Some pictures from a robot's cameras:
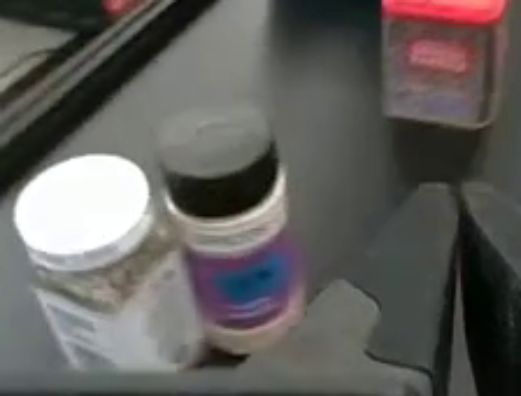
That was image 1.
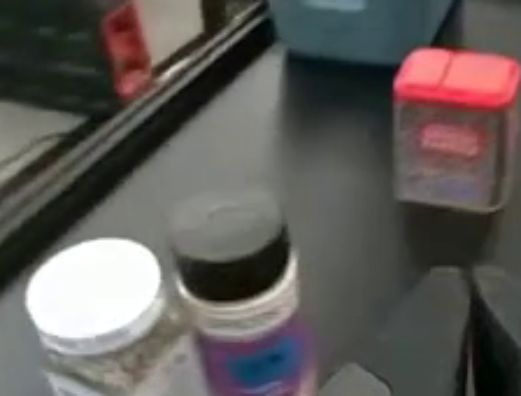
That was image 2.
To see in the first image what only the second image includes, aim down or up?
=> up
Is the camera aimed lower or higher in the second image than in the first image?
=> higher
